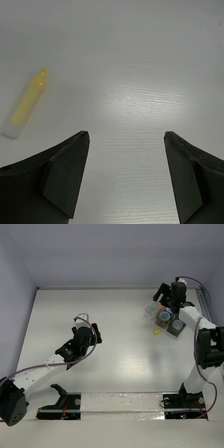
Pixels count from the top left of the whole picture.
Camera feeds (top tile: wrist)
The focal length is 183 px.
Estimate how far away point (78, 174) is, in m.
0.123
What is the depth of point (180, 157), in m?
0.101
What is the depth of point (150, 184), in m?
0.279
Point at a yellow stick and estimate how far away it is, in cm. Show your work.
Location: (25, 102)
Edges: (7, 137), (45, 68)
Span in the image = sqrt((45 - 7)**2 + (137 - 68)**2) = 79 px
Actual span ~ 10.7 cm
Distance from the camera = focal length * actual span / span in the image = 183 * 10.7 / 79 = 24.8 cm
